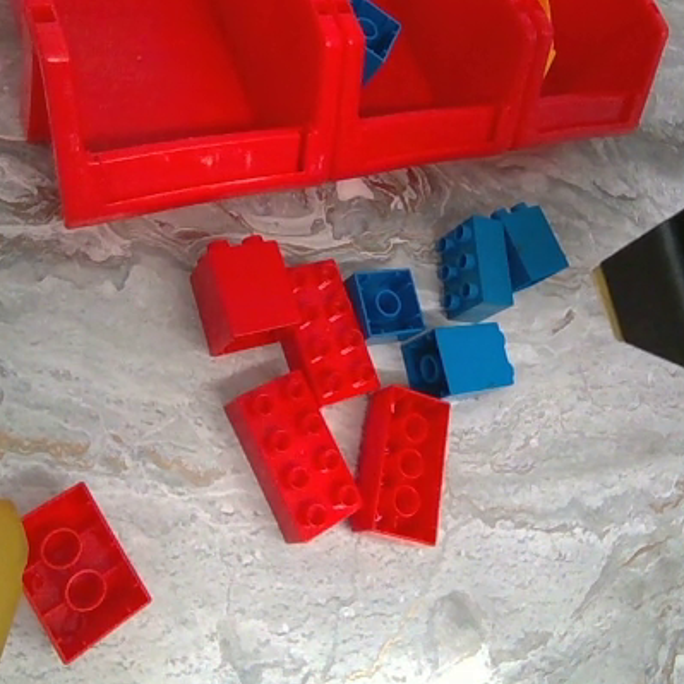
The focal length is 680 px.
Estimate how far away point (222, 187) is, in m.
0.289
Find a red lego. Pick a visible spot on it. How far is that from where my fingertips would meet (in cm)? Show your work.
Where the fingertips would meet: at (356, 535), depth ≈ 9.3 cm
Red lego: at (402, 456), depth ≈ 29.5 cm
Forward = object depth − fingertip depth = 29.5 − 9.3 = 20.2 cm
Right of the fingertips ≈ 2.3 cm
Down from the fingertips ≈ 4.2 cm
Straight-line distance = √(forward² + right² + down²) = √(20.2² + 2.3² + 4.2²) = 20.8 cm
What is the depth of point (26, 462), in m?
0.247
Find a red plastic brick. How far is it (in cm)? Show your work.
Location: (83, 585)
Edge pixels: (36, 507), (107, 631)
Span in pixels = √((107 − 36)² + (631 − 507)²) = 143 px
True span ≈ 4.7 cm
Depth = focal length × true span / span in pixels = 680 × 4.7 / 143 = 22.3 cm
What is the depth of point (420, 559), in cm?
30.2
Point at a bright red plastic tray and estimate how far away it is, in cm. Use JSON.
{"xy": [192, 36], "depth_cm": 34.5}
